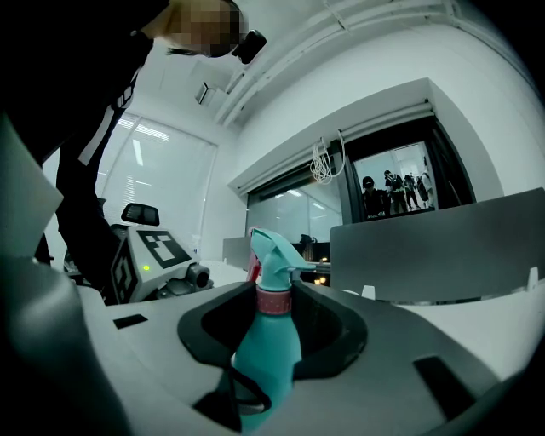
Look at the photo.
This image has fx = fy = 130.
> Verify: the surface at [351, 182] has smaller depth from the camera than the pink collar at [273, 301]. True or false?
false
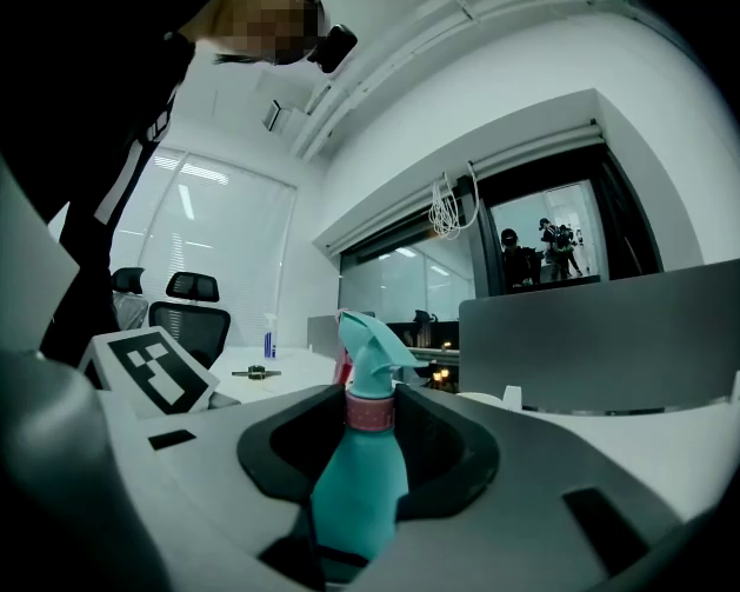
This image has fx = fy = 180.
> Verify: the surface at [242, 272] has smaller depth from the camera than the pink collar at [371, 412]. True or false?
false
